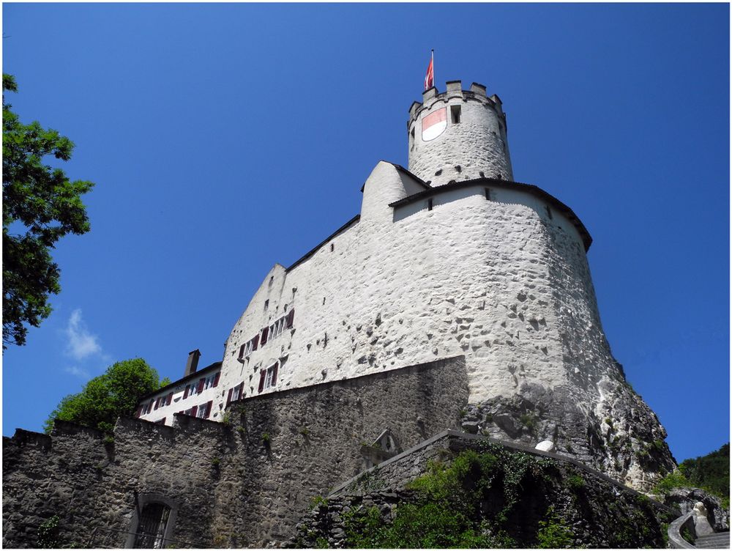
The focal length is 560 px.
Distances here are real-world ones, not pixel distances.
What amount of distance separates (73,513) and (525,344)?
12.7m

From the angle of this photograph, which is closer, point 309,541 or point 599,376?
point 309,541

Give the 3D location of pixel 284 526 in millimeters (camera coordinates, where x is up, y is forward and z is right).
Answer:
(-5122, 11398, -1667)

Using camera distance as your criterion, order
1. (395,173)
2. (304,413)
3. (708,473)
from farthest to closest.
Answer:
(708,473) > (395,173) > (304,413)

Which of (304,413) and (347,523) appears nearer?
(347,523)

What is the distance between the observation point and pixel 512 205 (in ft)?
69.0

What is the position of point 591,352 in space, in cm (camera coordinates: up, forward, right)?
(-252, 1820, 737)

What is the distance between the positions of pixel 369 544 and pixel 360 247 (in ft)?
51.3

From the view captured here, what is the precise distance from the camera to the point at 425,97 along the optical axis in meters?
32.4

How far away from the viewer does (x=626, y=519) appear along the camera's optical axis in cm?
1069

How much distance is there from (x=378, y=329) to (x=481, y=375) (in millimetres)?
4589

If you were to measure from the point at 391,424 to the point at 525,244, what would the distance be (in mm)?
8964

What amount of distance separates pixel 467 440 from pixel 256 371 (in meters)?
16.5

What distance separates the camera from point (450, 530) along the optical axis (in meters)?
9.22

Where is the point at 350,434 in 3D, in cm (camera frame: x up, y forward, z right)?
(-383, 1348, -38)

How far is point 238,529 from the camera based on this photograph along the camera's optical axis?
435 inches

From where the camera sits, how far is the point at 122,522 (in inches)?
408

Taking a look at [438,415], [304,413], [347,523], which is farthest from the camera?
[438,415]

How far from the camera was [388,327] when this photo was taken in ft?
64.8

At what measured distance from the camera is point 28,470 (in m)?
10.0

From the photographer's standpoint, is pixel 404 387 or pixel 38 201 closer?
pixel 38 201

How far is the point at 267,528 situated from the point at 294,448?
5.88 ft

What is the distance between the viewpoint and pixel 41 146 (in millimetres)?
11625
